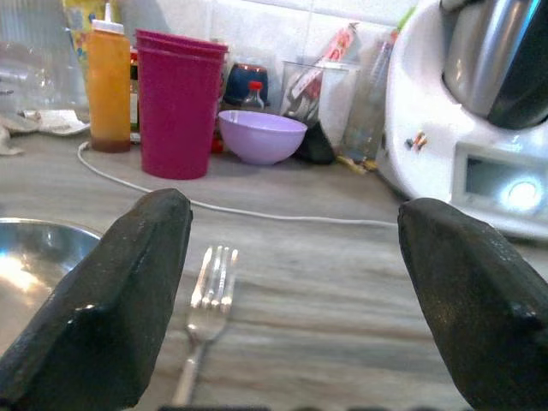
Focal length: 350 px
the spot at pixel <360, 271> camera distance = 0.296 meters.
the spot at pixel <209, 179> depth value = 0.448 meters.
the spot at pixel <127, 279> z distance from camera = 0.061 meters.
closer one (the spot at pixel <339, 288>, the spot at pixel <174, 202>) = The spot at pixel <174, 202>.
